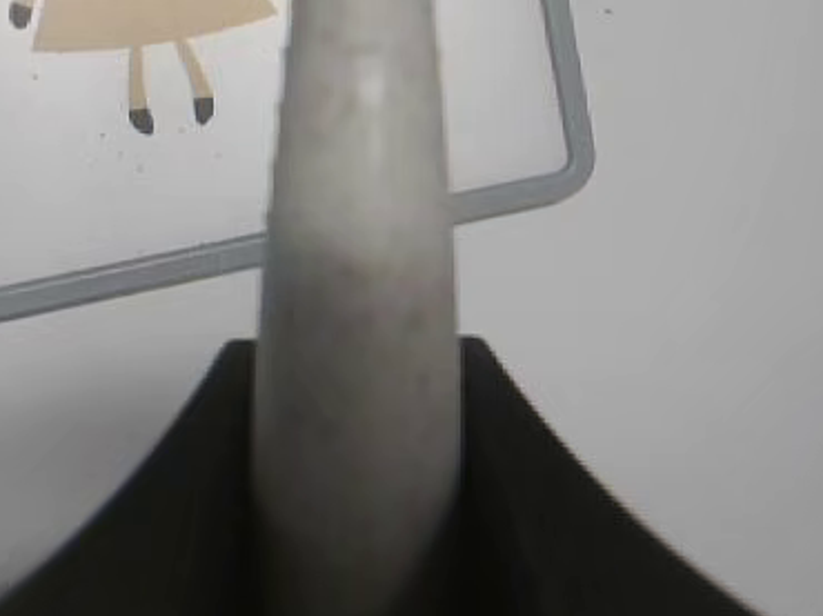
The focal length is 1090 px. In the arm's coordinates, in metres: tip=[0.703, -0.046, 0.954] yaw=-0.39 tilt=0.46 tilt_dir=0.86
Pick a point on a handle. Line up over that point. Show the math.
Handle: at (354, 219)
Where the gripper would land: (358, 427)
Gap right in the picture ≈ -0.005 m
Gap up in the picture ≈ 0.024 m
Picture right, in the arm's axes = (cos(yaw), sin(yaw)) = (cos(-0.39), sin(-0.39)) = (0.925, -0.380)
Picture up, in the arm's axes = (-sin(yaw), cos(yaw)) = (0.380, 0.925)
Move = gap right × picture right + gap up × picture up = -0.005 × (0.925, -0.380) + 0.024 × (0.380, 0.925) = (0.004, 0.024) m
Goal = tip + move = (0.703, -0.046) + (0.004, 0.024) = (0.707, -0.022) m
Length of the move = √(0.004² + 0.024²) = 0.024 m
Lined up before moving (within 0.02 m)? 0.024 ≥ 0.02, so no
